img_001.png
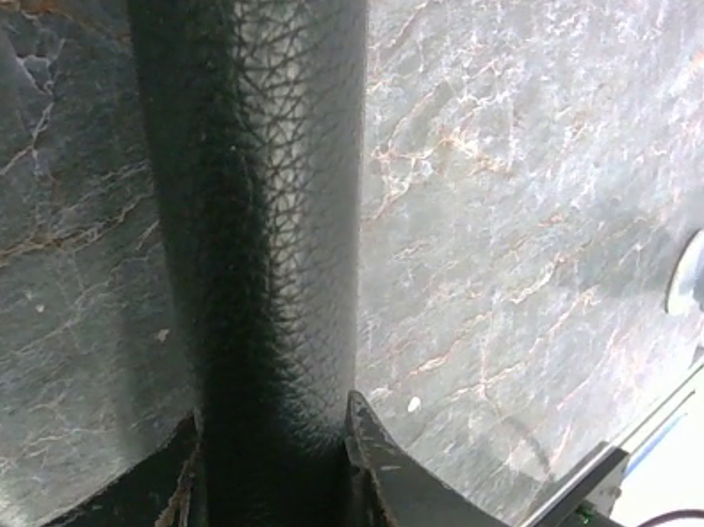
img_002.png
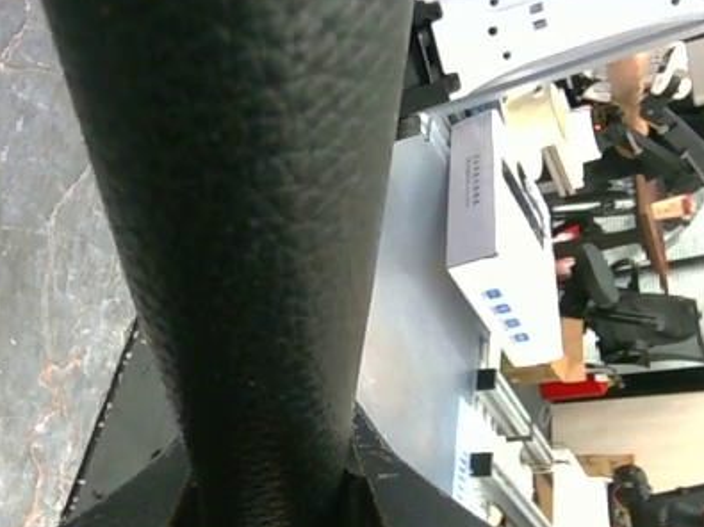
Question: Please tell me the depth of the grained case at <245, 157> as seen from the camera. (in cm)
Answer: 5.0 centimetres

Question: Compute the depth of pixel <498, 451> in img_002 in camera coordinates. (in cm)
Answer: 87.5 centimetres

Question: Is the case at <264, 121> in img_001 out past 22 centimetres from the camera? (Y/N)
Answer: N

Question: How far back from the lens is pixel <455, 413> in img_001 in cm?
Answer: 30.9 centimetres

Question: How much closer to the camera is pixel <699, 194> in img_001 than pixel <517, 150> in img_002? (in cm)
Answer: 52.9 centimetres

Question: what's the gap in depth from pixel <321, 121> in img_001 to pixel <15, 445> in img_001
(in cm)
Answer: 5.1 centimetres

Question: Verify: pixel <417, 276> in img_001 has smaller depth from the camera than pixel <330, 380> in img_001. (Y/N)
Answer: N

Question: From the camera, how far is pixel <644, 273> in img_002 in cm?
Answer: 389.3 centimetres

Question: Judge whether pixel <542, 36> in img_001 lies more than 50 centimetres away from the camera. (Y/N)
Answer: N

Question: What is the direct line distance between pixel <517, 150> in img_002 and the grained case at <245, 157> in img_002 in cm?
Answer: 101.5 centimetres

